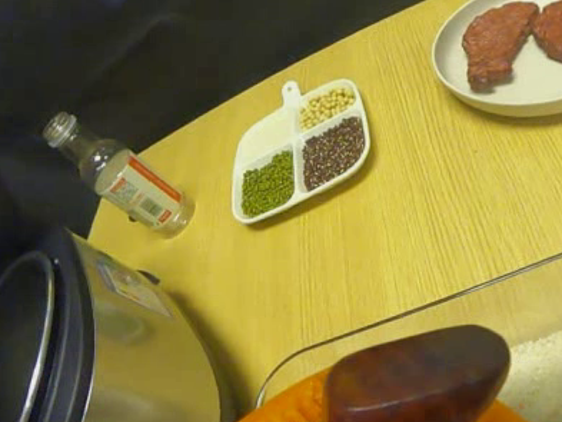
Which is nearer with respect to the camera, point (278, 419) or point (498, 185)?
point (278, 419)

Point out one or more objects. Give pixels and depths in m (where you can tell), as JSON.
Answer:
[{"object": "dark wooden spoon", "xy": [405, 399], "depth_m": 0.072}, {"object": "cooker", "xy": [93, 376]}, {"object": "small bottle", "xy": [125, 178], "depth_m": 0.500}]

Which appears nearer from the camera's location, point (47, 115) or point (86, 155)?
point (86, 155)

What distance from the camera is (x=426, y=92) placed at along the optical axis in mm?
420

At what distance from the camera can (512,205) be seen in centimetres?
29.4

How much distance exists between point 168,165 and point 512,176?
523 millimetres

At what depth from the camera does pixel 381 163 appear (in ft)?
1.333

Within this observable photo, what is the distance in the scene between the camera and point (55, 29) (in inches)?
24.11

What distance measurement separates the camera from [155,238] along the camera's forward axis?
0.599m

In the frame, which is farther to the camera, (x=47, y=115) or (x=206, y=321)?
(x=47, y=115)

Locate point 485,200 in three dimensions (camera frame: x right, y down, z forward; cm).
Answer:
(14.8, -0.7, 31.1)

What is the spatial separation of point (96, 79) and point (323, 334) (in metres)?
0.589

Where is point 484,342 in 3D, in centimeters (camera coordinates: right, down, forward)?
(3.7, 2.9, 7.8)

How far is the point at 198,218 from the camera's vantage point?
555 mm

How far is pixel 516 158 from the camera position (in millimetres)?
313

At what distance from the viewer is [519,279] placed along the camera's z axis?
0.859 ft

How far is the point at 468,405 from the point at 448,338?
0.016m

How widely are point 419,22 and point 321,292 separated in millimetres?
383
